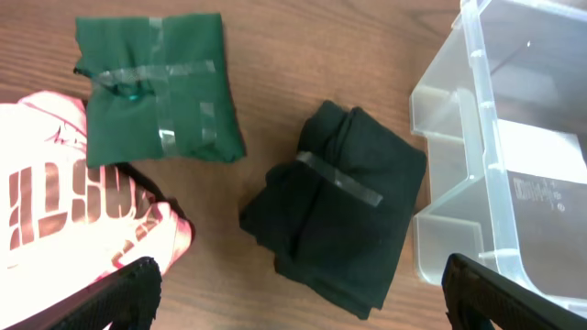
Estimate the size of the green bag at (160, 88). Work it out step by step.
Physical span ≈ 12.1 cm
Opposite edges: (93, 92), (228, 86)
Span in the image = √((228 − 93)² + (92 − 86)²) = 135 px
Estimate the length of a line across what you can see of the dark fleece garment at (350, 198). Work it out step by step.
Physical span ≈ 16.5 cm
Opposite edges: (298, 280), (393, 133)
Span in the image = √((393 − 298)² + (280 − 133)²) = 175 px
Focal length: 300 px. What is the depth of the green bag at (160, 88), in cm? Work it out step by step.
Distance = focal length × physical span ÷ span in the image = 300 × 12.1 ÷ 135 = 26.9 cm
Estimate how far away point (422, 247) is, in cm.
30.1
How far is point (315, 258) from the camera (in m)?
0.233
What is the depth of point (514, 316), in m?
0.066
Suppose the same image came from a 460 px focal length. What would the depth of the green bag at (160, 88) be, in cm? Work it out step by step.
Distance = focal length × physical span ÷ span in the image = 460 × 12.1 ÷ 135 = 41.2 cm
